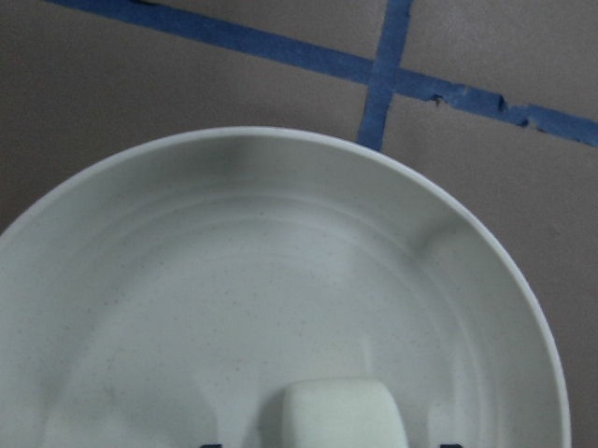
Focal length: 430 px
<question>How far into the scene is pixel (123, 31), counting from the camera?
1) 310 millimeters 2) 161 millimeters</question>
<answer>2) 161 millimeters</answer>
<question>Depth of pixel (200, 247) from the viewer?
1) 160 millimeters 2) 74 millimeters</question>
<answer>1) 160 millimeters</answer>
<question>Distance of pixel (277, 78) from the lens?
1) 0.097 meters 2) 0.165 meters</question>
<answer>2) 0.165 meters</answer>
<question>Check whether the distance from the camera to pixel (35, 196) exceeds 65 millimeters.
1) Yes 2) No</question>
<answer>1) Yes</answer>
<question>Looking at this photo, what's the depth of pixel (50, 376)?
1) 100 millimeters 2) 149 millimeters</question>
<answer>2) 149 millimeters</answer>
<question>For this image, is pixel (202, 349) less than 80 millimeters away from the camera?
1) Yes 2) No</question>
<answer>2) No</answer>
